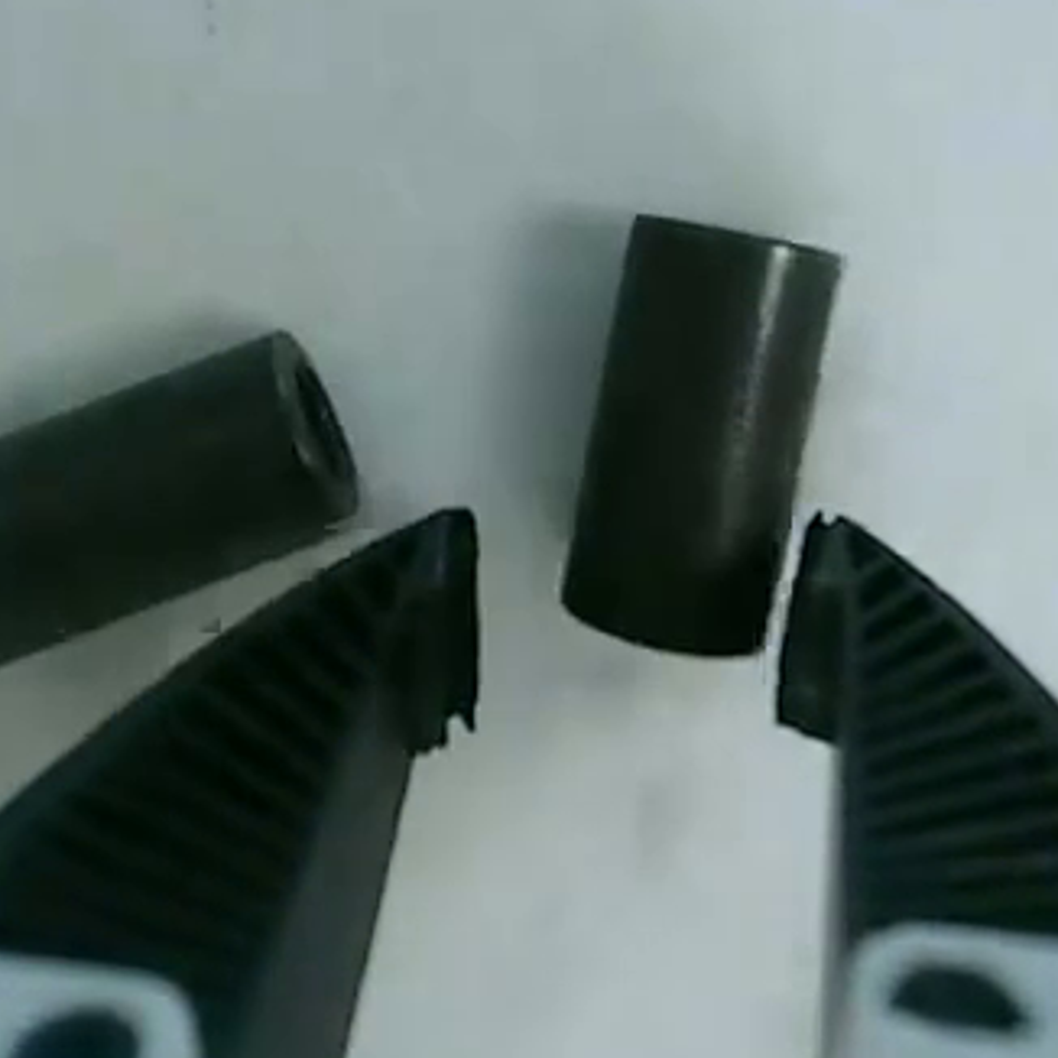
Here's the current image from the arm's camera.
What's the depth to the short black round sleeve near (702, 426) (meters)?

0.133 m

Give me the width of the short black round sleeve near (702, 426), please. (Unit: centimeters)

2.0 cm

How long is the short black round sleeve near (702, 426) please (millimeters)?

39 mm

